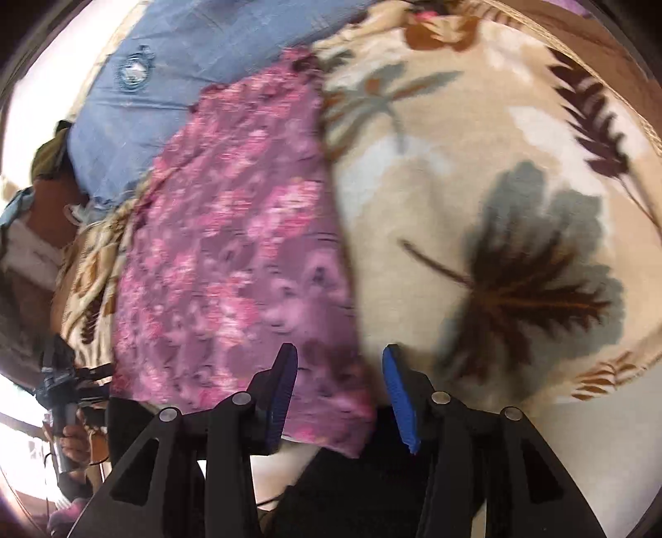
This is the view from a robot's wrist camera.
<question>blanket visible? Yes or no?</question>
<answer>yes</answer>
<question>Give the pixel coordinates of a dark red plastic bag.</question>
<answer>dark red plastic bag not found</answer>
